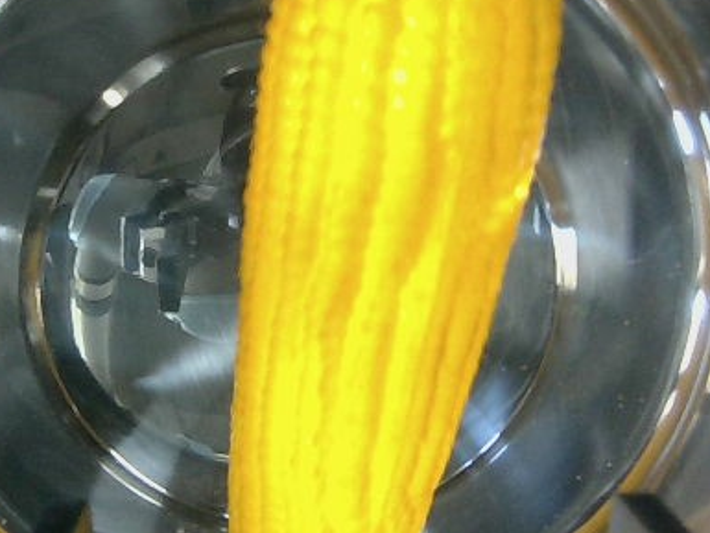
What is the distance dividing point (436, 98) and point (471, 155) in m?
0.01

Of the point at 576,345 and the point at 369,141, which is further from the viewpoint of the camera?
the point at 576,345

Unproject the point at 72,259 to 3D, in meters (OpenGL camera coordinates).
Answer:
(-0.071, 0.002, -0.211)

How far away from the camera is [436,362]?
0.15 meters

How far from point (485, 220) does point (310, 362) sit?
1.56 inches

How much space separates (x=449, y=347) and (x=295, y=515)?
44 mm

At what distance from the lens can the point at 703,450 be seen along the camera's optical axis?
0.667 ft

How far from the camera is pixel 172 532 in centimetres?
22.6

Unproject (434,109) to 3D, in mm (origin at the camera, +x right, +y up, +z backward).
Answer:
(13, 25, -136)

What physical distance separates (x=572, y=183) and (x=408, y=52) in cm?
9.9

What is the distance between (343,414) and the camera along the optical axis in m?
0.16

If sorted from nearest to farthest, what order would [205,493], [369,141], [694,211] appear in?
[369,141] → [694,211] → [205,493]

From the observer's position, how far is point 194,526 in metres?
0.23

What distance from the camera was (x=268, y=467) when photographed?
164 mm

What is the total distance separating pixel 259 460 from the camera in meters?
0.17

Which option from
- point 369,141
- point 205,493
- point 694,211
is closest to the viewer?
point 369,141

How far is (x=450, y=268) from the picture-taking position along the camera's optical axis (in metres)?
0.15

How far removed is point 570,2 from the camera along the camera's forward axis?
0.602 feet

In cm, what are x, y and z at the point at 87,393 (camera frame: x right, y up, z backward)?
(-7.0, -3.3, -22.1)

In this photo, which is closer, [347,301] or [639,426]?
[347,301]

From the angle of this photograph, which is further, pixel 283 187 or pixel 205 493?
pixel 205 493

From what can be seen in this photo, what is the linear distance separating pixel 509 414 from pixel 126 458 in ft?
0.34
